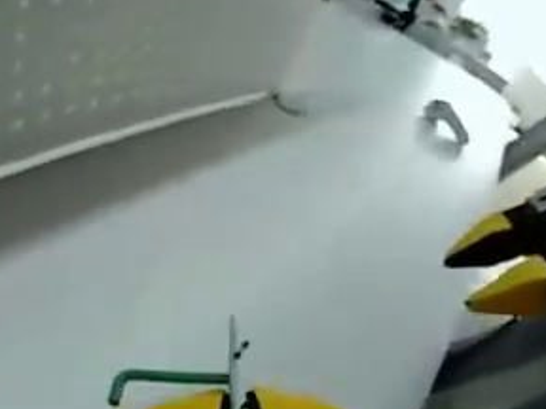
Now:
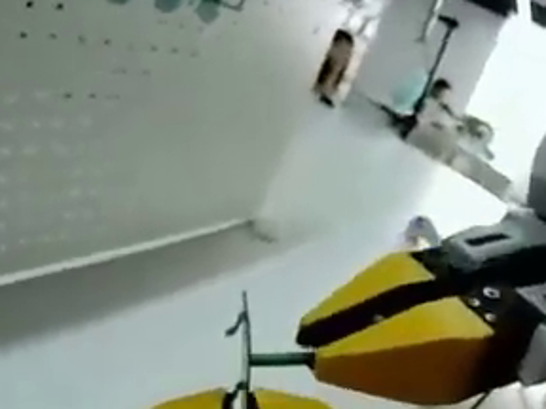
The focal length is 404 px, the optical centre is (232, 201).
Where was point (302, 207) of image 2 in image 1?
[320, 85]
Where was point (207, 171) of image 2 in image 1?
[235, 35]
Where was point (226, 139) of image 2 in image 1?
[256, 1]
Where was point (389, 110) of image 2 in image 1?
[386, 5]
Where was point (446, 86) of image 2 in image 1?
out of view
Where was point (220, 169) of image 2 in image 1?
[248, 35]
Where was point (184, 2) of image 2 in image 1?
out of view
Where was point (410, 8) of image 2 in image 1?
out of view
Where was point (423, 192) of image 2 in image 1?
[430, 82]
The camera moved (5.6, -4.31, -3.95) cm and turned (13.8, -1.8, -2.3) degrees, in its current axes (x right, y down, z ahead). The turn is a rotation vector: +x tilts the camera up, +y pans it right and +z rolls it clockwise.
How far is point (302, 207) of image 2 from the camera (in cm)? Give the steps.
In image 1: (320, 85)
Lens distortion: too large to triangulate
Estimated depth ≈ 78.3 cm
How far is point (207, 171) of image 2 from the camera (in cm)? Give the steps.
In image 1: (235, 35)
Lens distortion: too large to triangulate
Estimated depth ≈ 51.7 cm
